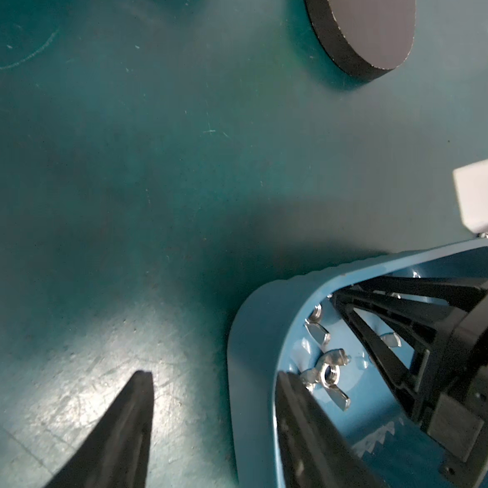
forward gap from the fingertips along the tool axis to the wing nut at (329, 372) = 7.7 cm
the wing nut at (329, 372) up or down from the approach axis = down
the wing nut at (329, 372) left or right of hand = right
